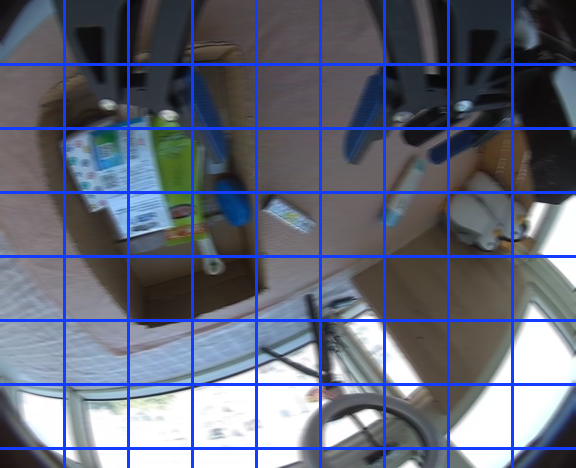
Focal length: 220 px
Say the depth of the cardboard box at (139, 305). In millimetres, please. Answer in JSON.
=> {"answer_mm": 215}
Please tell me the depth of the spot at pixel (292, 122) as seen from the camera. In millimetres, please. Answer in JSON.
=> {"answer_mm": 235}
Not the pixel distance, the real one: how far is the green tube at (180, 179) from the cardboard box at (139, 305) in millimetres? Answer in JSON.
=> {"answer_mm": 169}
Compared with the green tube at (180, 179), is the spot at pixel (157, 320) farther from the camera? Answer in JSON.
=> {"answer": true}
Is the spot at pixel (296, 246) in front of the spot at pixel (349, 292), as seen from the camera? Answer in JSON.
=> {"answer": true}
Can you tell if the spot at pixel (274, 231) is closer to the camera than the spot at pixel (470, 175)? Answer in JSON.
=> {"answer": true}
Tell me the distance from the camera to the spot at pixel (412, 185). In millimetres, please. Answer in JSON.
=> {"answer_mm": 363}
